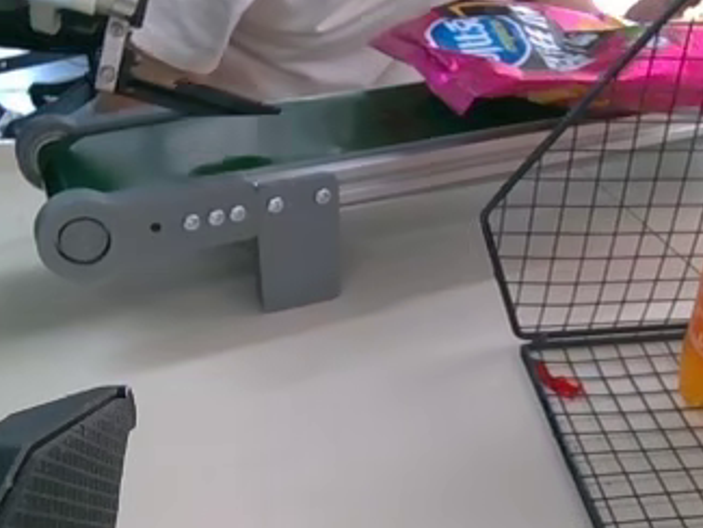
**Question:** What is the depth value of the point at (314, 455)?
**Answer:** Around 33.9 centimeters

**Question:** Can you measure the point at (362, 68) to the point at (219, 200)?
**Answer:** Around 54.1 centimeters

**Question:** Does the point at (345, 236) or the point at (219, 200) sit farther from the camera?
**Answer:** The point at (345, 236)

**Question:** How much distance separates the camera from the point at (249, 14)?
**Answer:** Around 83.5 centimeters

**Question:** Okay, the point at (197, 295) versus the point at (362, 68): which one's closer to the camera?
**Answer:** The point at (197, 295)

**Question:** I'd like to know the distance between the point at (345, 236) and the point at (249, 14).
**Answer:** Around 41.3 centimeters

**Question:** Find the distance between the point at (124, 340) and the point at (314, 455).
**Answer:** Around 12.7 centimeters

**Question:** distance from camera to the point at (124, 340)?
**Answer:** Around 41.4 centimeters

